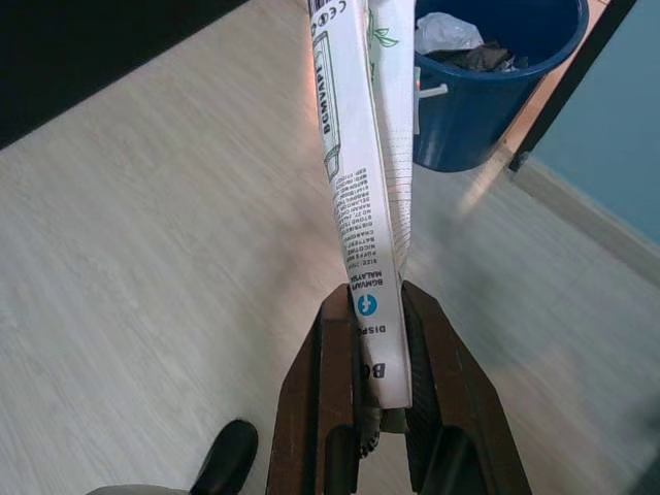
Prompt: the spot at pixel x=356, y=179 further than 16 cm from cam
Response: no

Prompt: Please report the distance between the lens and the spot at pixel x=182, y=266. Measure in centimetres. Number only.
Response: 77.7

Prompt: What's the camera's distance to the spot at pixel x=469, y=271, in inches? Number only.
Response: 29.7

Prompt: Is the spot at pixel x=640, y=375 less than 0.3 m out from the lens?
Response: no

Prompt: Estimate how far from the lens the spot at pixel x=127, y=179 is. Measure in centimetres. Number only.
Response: 85.8

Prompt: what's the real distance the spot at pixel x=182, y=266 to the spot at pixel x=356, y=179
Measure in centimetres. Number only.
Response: 74.4

